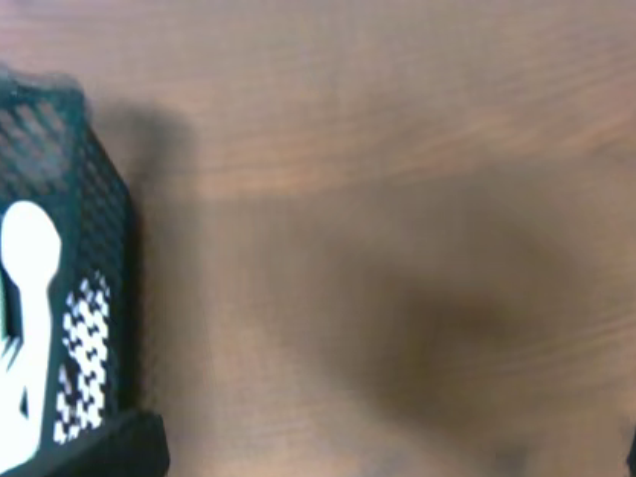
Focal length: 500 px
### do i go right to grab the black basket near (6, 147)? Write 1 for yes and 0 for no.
0

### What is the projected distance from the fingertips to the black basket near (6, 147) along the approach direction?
approximately 0.22 meters

